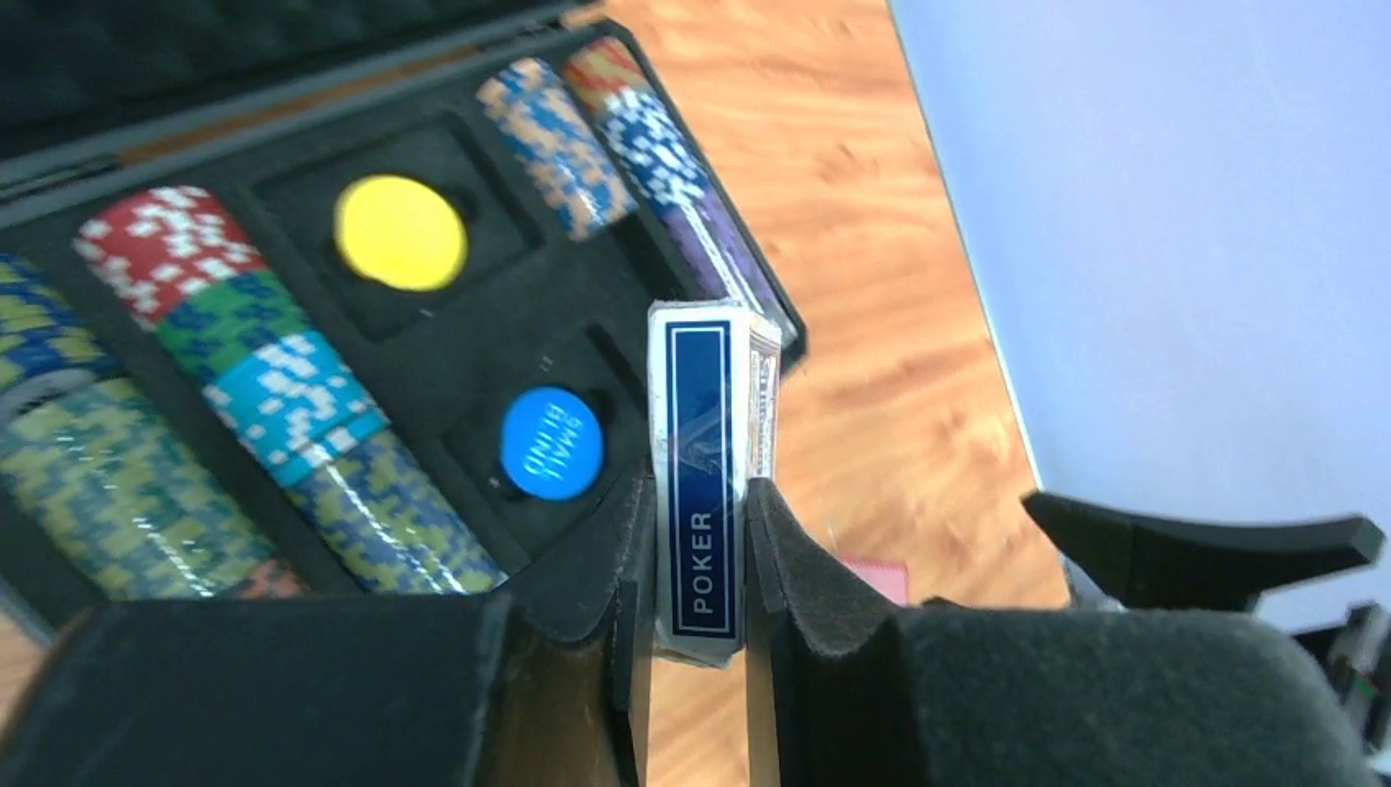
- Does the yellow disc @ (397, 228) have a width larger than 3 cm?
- Yep.
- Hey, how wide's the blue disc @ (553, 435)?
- ~5 cm.
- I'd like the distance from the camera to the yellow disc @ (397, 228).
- ~28 cm.
